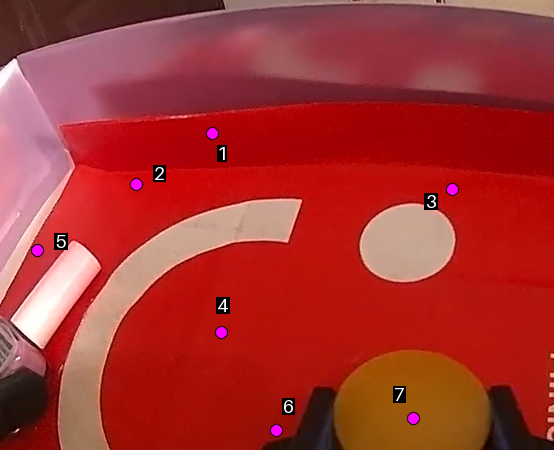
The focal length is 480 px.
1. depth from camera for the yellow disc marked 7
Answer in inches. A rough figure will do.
4
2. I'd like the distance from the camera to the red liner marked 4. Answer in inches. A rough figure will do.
6
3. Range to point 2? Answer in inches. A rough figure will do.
9
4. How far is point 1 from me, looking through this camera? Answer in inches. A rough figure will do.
8
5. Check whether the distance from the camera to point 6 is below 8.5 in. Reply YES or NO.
YES
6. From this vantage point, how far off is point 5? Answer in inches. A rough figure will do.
9
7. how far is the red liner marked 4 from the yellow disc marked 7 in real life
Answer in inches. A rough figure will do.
3
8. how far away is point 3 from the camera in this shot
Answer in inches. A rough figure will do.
7
